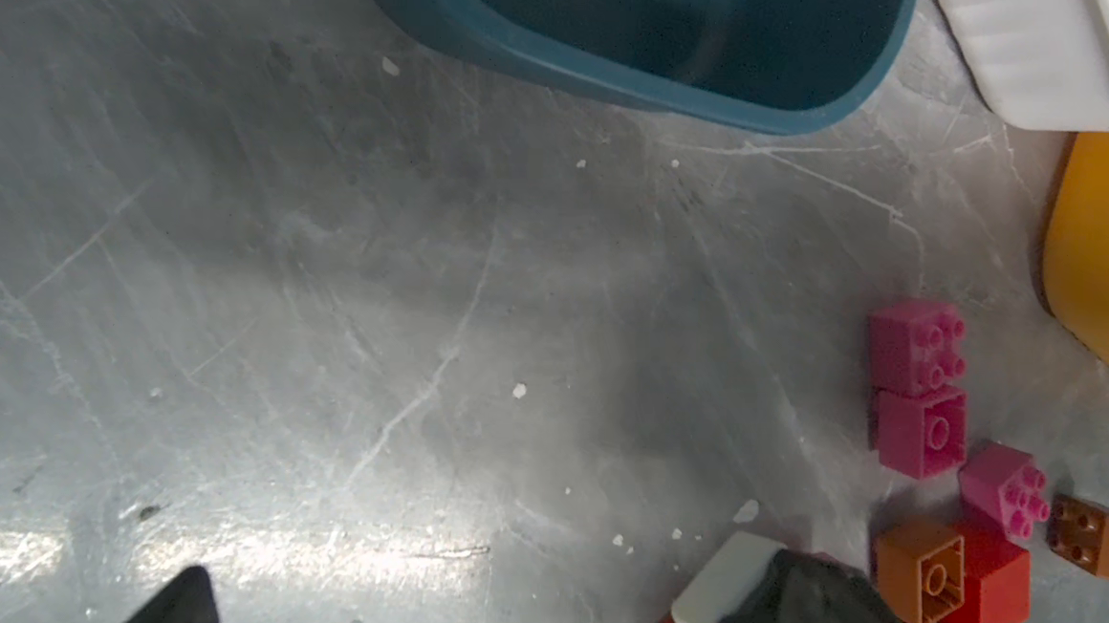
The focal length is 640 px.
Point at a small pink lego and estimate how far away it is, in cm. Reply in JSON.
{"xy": [916, 333], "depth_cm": 26.9}
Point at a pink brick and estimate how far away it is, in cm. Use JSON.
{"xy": [916, 420], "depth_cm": 26.7}
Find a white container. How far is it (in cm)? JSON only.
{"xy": [1107, 3], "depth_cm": 22.5}
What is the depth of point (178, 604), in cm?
8.6
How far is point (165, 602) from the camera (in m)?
0.086
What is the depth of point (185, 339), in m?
0.167
